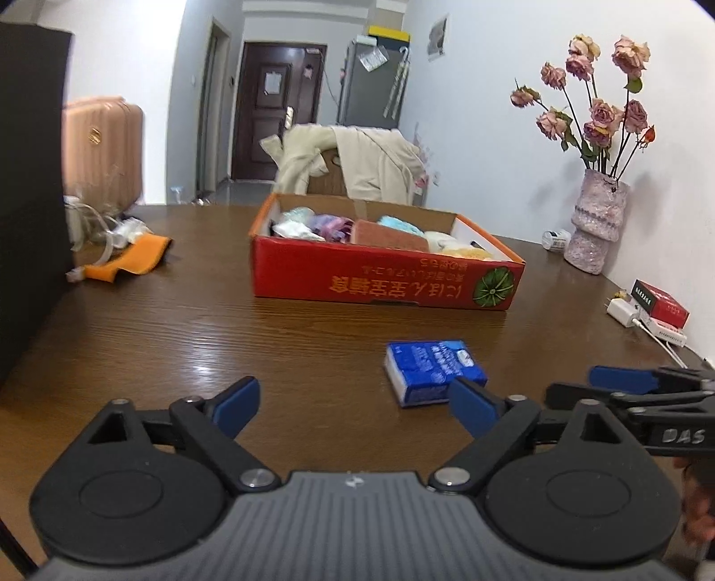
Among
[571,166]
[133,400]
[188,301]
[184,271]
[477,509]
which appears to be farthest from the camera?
[571,166]

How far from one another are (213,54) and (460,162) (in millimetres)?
3182

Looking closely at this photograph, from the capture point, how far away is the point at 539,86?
861 millimetres

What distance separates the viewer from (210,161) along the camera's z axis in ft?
11.36

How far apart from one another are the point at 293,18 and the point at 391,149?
3952mm

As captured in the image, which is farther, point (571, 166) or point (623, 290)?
point (571, 166)

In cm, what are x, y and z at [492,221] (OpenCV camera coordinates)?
(54.8, -30.9, 124.5)

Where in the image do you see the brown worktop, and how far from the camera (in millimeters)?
[179,331], 278 millimeters

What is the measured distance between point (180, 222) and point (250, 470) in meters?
0.58

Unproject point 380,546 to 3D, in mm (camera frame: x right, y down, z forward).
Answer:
(4, 39, 41)

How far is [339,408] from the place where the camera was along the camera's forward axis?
0.23m

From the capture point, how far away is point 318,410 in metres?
0.23

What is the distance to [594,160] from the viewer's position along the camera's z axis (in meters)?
0.56

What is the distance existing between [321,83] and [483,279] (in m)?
4.50

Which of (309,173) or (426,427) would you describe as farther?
(309,173)

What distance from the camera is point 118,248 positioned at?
402mm

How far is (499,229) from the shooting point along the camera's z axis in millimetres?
1190

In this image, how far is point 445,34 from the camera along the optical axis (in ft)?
5.26

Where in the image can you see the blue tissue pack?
(431,371)
